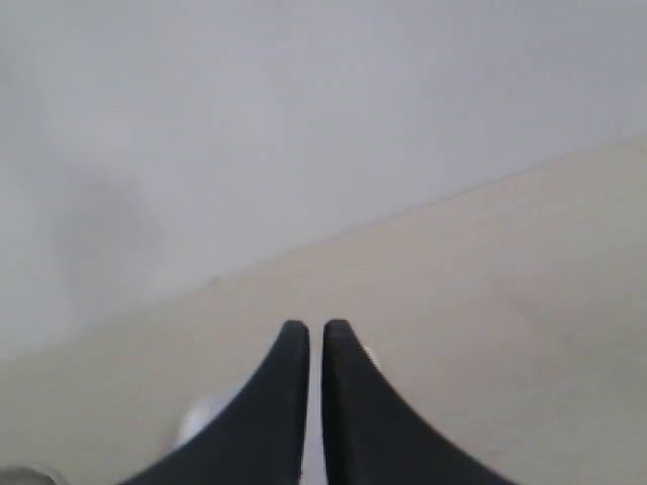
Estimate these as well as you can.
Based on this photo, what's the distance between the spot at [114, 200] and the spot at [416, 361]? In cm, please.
43.9cm.
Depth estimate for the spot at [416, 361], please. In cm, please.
42.0cm.
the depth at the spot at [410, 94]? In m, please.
0.607m.
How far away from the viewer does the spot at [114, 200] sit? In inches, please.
25.5in.
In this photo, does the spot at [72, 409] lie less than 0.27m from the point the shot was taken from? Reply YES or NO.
NO.
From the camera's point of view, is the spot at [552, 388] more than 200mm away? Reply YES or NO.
YES.
